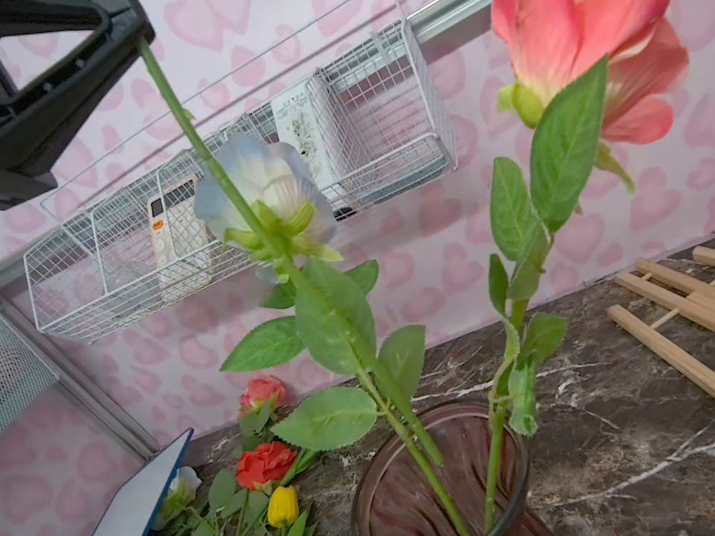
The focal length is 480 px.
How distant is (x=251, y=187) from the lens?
0.986ft

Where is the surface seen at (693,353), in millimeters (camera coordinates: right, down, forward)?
(348, 81, 437)

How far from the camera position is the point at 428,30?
0.548m

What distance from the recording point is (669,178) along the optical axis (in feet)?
1.890

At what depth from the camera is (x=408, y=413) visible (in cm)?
24.9

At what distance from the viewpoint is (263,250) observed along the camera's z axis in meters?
0.304

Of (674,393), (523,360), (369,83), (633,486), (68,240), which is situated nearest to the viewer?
(523,360)

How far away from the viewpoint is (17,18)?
22.6 centimetres

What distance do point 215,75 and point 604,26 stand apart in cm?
58.9

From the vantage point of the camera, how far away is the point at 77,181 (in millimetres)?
784

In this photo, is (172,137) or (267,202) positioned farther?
(172,137)

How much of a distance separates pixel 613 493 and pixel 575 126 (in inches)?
13.67

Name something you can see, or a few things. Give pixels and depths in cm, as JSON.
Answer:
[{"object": "shorter pink rose", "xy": [589, 32], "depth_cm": 16.6}, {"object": "yellow tulip", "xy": [283, 505], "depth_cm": 57.7}, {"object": "white-blue rose", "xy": [265, 189], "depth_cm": 29.7}]

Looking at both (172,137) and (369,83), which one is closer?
(369,83)

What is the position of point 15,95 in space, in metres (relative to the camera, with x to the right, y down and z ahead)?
(-0.123, -0.058, 0.208)

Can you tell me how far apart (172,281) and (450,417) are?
0.485 meters

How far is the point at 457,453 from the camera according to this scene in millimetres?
257

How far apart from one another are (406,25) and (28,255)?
0.651m
